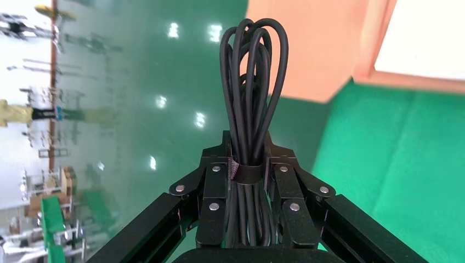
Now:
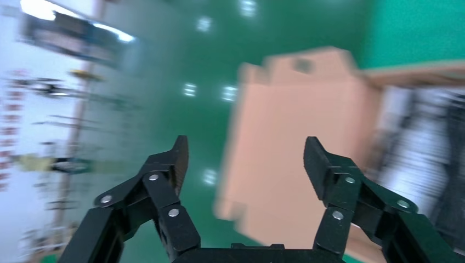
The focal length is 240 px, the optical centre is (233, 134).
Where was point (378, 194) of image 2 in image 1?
on the gripper
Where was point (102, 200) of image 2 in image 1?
on the gripper
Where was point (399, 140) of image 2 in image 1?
out of view
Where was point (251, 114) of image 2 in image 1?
out of view
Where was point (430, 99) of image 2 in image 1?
out of view
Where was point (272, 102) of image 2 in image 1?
out of view
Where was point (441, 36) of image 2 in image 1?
out of view
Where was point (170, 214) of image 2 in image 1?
on the gripper
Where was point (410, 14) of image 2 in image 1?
out of view
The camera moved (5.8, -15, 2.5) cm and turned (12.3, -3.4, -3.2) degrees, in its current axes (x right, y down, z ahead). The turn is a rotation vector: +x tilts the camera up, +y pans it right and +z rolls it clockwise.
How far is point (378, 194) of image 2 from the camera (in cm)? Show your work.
Same point in image 1: it moves with the camera, so can't triangulate
Depth ≈ 10.4 cm
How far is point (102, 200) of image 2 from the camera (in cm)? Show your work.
Same point in image 1: it moves with the camera, so can't triangulate
Depth ≈ 9.8 cm
